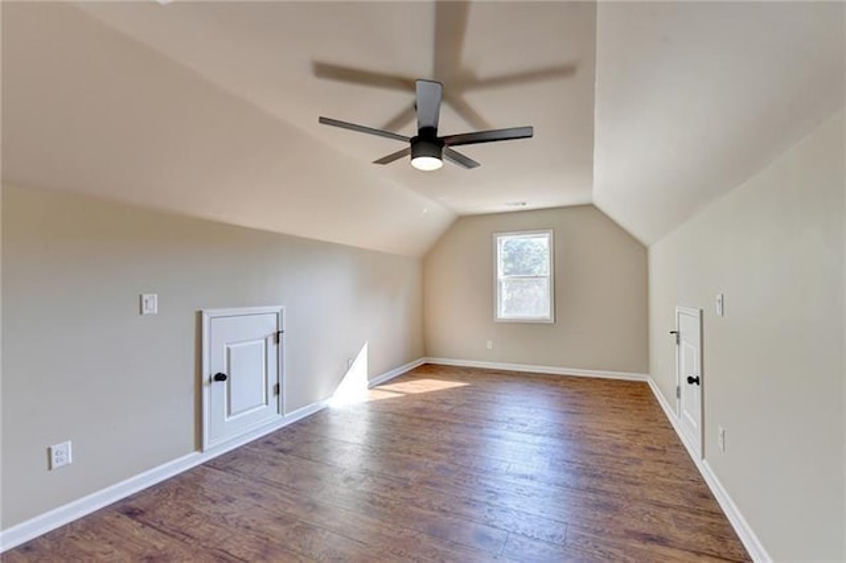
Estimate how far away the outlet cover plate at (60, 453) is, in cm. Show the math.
Edge pixels: (70, 440), (49, 469)
Actual span ≈ 20.2 cm
Span in pixels = √((70 − 49)² + (469 − 440)²) = 36 px
Focal length ≈ 390 px
Depth = focal length × actual span / span in pixels = 390 × 20.2 / 36 = 218.8 cm
